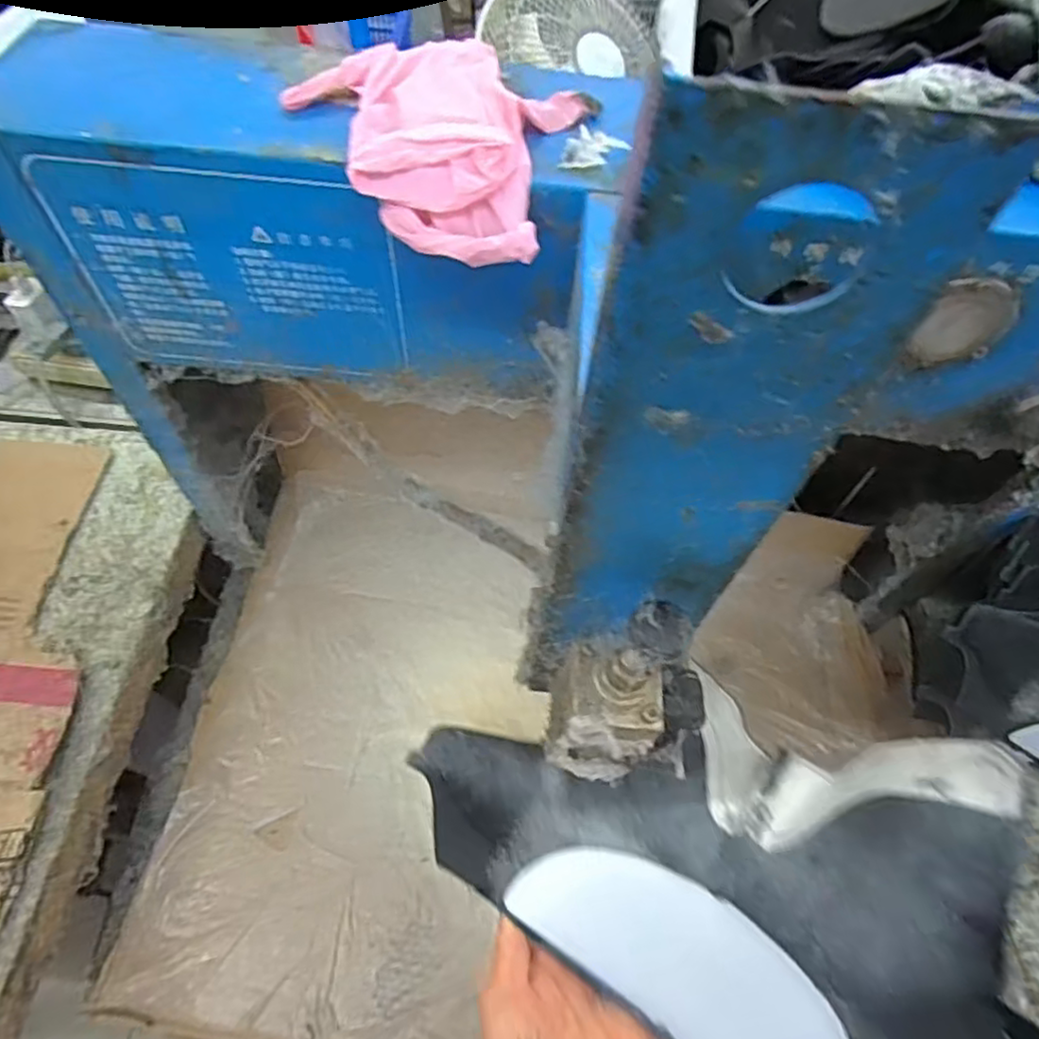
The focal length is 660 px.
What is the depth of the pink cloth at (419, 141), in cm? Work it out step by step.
Endpoints: (280, 100), (538, 237)
Actual span ≈ 14.8 cm
Apparent span = √((538 - 280)² + (237 - 100)²) = 292 px
Distance = focal length · actual span / apparent span = 660 · 14.8 / 292 = 33.5 cm
